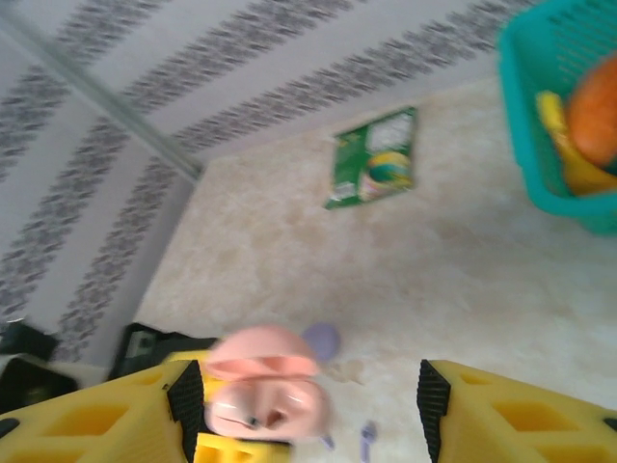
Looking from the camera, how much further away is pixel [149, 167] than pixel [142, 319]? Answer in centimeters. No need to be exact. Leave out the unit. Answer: 13
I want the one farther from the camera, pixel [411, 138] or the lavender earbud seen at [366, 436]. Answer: pixel [411, 138]
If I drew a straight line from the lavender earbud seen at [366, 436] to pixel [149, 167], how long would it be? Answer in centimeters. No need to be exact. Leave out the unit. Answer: 74
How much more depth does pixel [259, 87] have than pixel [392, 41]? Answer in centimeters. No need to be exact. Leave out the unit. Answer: 14
